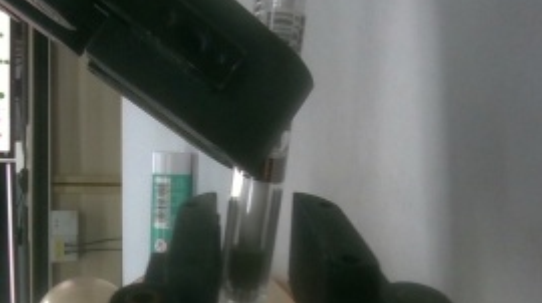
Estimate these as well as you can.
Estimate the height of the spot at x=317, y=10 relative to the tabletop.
0.000 m.

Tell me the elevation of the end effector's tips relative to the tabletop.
0.051 m.

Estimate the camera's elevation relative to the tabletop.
0.107 m.

